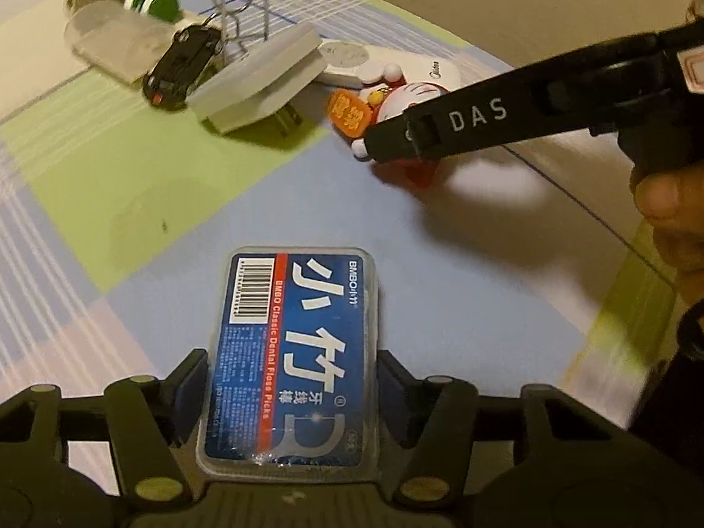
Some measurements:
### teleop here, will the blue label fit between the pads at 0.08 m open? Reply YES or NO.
YES

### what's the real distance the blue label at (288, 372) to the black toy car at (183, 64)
0.203 m

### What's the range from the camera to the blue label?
0.136 m

